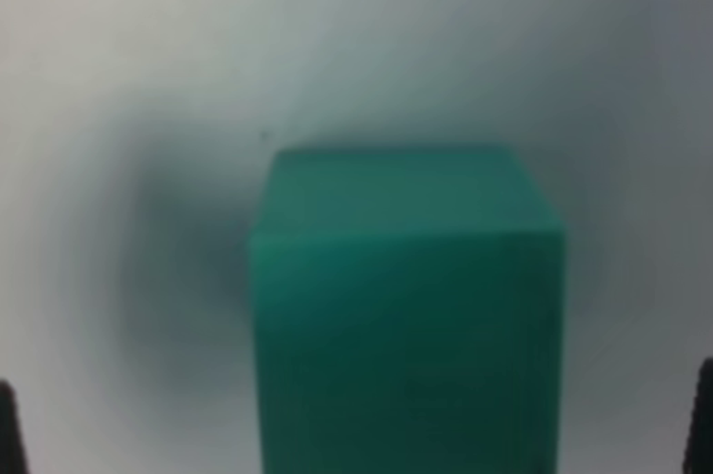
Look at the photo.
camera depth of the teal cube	0.105m
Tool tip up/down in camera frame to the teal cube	up
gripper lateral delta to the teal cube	right 0.008m
